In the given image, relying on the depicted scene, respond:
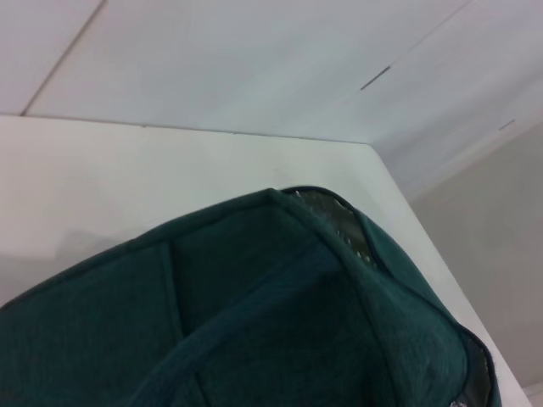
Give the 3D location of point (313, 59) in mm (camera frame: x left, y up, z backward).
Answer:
(-46, 143, -505)

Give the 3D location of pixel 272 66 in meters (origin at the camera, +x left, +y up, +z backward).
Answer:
(-0.006, 0.130, -0.480)

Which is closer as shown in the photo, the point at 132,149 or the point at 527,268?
the point at 132,149

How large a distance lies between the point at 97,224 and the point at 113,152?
0.08 m

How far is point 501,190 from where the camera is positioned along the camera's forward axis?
164.7 centimetres

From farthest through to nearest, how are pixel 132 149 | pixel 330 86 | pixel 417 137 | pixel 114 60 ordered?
pixel 417 137
pixel 330 86
pixel 132 149
pixel 114 60

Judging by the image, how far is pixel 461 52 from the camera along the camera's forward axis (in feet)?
2.22

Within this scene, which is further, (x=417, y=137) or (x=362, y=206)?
(x=417, y=137)

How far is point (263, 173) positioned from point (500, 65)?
0.47 meters

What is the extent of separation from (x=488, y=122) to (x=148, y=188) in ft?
3.12

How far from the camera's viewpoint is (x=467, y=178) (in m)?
1.69

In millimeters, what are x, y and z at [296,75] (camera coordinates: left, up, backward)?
(-30, 131, -518)

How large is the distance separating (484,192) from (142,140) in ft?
4.78

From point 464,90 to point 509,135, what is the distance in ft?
2.46

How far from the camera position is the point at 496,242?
1679 mm

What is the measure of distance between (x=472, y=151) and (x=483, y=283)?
1.739 feet

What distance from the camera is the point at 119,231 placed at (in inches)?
15.29

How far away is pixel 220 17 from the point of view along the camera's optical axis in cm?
37.8

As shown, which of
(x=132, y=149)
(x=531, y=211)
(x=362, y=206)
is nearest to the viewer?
(x=132, y=149)

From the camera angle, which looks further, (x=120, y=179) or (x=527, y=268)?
(x=527, y=268)

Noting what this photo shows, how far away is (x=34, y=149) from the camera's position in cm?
37.2

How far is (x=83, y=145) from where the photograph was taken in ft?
1.34

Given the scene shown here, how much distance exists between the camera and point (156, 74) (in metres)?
0.41
